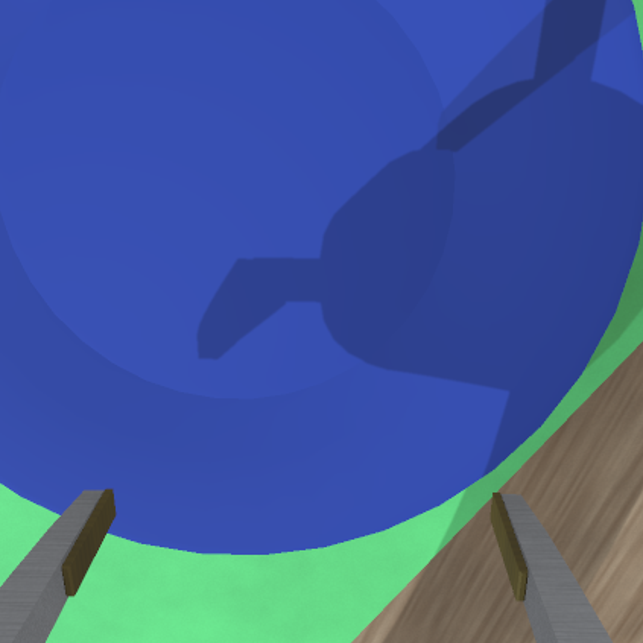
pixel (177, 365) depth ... 24.4 centimeters.
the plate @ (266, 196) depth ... 22.2 centimeters.
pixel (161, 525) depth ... 24.9 centimeters.
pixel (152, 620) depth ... 29.0 centimeters.
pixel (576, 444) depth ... 25.5 centimeters.
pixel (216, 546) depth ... 25.0 centimeters.
